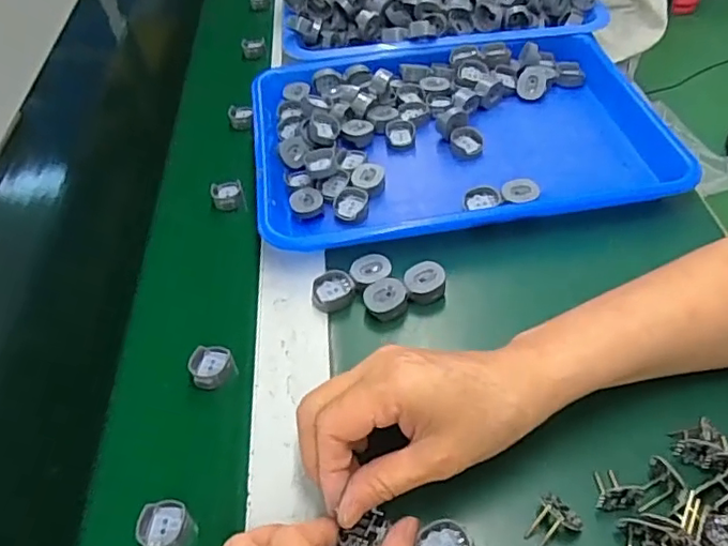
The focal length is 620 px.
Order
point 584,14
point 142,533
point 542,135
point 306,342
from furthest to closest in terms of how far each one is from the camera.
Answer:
point 584,14, point 542,135, point 306,342, point 142,533

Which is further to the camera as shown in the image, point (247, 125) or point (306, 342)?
point (247, 125)

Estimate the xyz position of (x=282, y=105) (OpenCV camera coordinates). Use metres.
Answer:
(-0.075, -0.154, 0.572)

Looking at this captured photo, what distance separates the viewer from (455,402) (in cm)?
29.8

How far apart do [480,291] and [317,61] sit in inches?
11.33

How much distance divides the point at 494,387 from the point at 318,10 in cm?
46.6

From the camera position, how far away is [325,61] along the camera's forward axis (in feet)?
1.968

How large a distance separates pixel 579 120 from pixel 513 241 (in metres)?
0.165

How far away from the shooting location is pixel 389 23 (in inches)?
24.74

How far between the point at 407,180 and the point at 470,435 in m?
0.255

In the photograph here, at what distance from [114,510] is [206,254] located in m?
0.198

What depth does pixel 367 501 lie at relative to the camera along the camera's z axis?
30.9cm

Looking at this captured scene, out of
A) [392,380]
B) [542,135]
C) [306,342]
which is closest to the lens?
[392,380]

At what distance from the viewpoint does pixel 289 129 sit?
555 mm

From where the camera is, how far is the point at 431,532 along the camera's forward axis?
0.320 metres

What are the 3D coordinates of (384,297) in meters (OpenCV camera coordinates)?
(0.014, 0.016, 0.417)

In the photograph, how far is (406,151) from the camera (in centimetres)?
53.1

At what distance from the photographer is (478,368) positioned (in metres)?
0.313

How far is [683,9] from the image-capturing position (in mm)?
2049

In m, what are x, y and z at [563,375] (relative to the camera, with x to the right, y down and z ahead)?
(0.102, 0.052, 0.315)

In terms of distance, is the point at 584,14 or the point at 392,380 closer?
the point at 392,380

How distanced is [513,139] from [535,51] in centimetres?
12.4

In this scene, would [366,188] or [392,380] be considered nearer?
[392,380]
